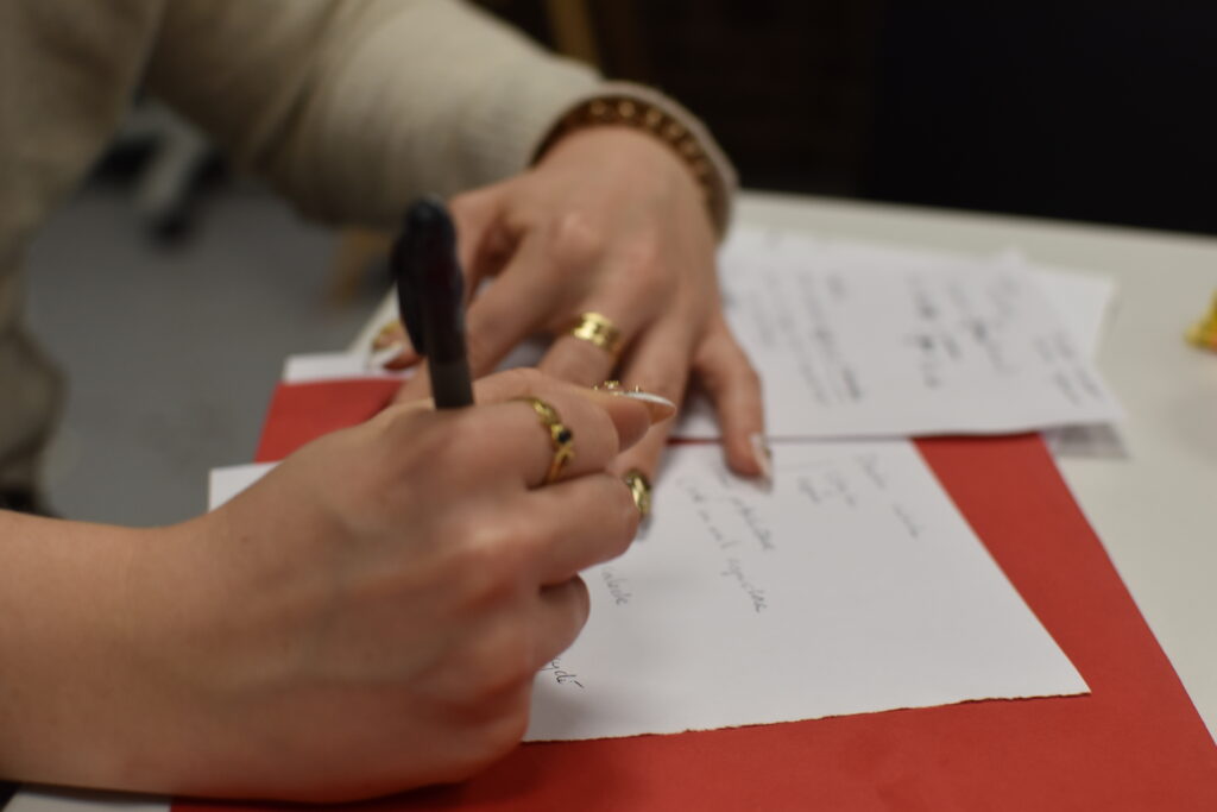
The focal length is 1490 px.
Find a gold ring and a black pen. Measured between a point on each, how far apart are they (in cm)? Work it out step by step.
Gold ring: pixel (555, 436), depth ≈ 38.4 cm
Black pen: pixel (434, 300), depth ≈ 35.3 cm
Gap in the image plane ≈ 4.3 cm
Depth gap = 38.4 - 35.3 = 3.1 cm
Straight-line distance = sqrt(gap in the image plane^2 + depth gap^2) = sqrt(4.3^2 + 3.1^2) = 5.3 cm
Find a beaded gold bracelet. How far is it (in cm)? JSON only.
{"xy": [656, 130], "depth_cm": 61.1}
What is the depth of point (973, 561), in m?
0.47
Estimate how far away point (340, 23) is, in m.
0.67
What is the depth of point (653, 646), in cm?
43.8
